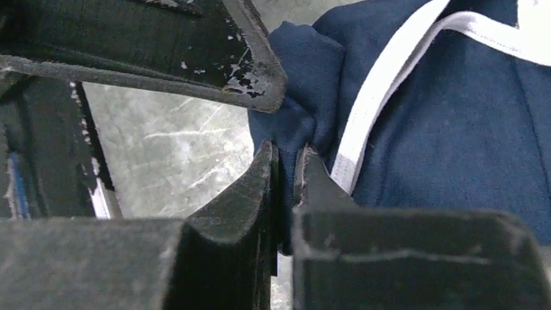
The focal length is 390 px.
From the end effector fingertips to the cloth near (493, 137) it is 7.0 centimetres.
